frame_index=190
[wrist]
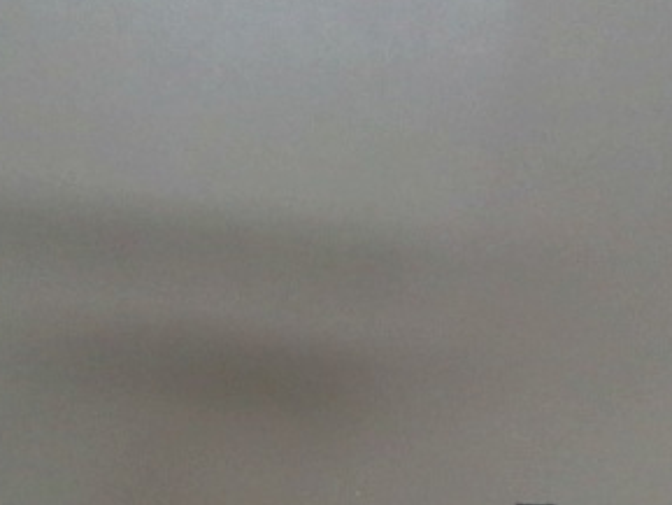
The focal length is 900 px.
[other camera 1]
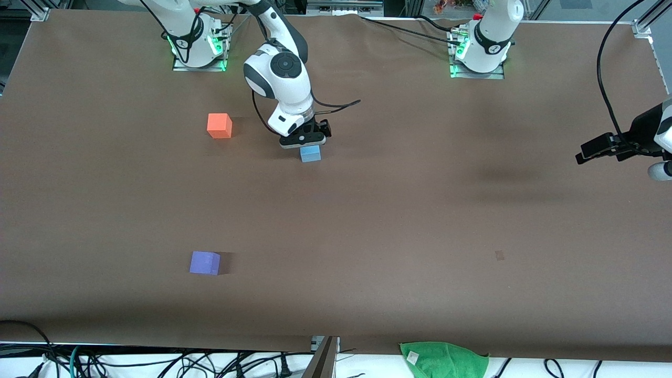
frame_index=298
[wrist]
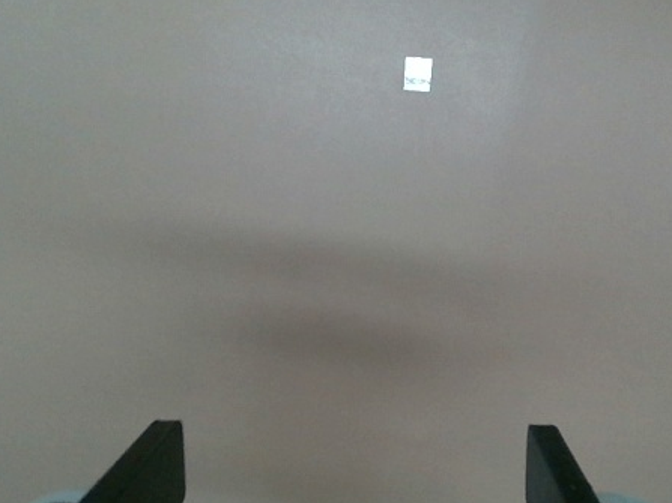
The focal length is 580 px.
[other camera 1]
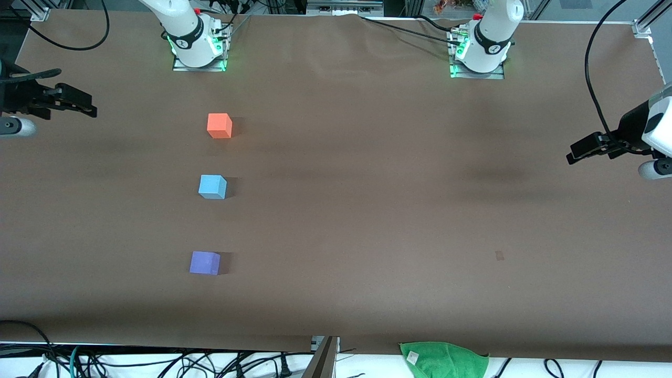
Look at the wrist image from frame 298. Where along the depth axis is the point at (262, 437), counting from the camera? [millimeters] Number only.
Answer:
594
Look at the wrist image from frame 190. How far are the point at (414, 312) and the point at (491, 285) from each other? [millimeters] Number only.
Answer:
50
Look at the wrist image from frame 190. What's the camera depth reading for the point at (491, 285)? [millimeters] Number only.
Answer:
562
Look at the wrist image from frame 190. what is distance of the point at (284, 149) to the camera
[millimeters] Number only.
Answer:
531
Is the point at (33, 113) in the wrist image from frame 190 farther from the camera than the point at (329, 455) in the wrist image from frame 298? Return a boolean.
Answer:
False
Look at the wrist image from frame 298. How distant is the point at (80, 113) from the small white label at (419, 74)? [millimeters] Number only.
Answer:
308
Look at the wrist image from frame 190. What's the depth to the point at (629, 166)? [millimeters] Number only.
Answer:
554
